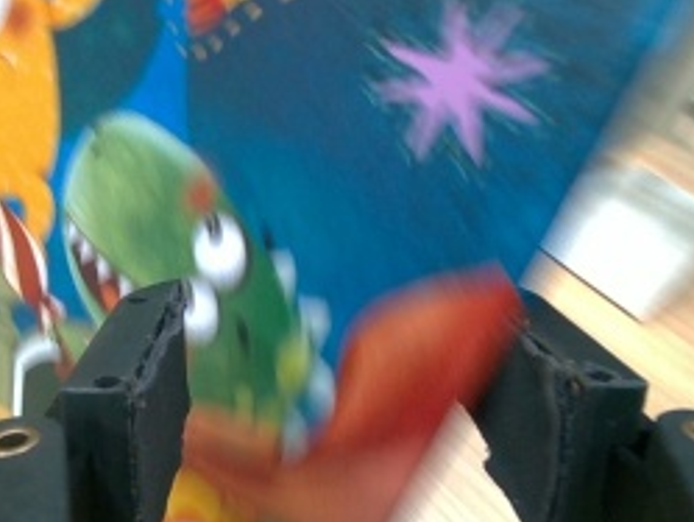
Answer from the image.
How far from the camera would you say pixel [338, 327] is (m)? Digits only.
0.111

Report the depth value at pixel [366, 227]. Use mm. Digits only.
108

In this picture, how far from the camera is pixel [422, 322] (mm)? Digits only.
104

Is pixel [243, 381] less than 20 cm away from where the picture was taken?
Yes

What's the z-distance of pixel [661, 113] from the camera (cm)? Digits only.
36.6

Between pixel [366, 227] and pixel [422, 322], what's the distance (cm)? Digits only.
1.9

